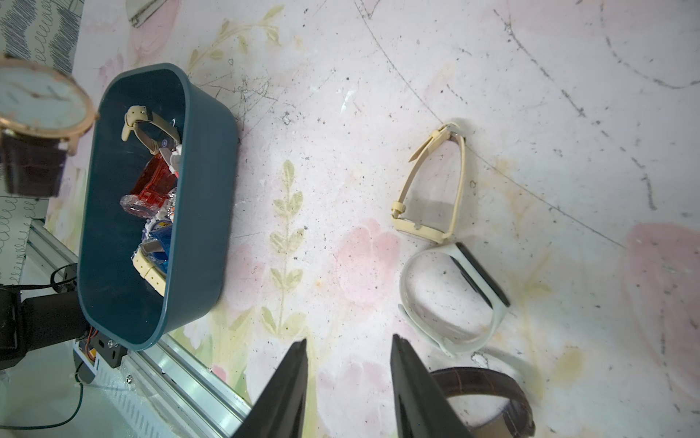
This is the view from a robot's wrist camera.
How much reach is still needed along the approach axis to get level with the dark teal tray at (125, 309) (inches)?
approx. 4.8 in

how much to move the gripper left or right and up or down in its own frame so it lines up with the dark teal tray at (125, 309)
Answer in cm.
23.0 cm to the left; 10.7 cm down

